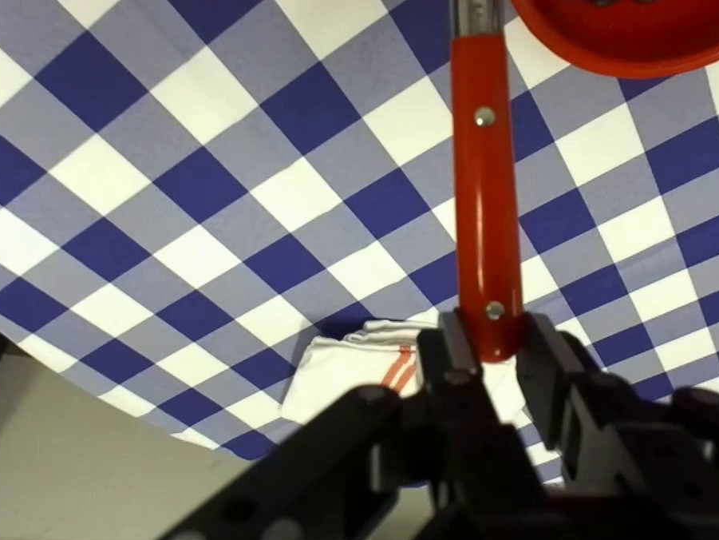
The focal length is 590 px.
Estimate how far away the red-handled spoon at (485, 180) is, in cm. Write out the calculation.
Real size ≈ 1.6 cm
Edges: (453, 182), (514, 179)
Size in the image = √((514 − 453)² + (182 − 179)²) = 61 px
Depth = focal length × real size / size in the image = 590 × 1.6 / 61 = 15.5 cm
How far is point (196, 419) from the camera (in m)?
0.53
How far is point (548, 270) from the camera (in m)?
0.43
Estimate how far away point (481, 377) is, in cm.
13.0
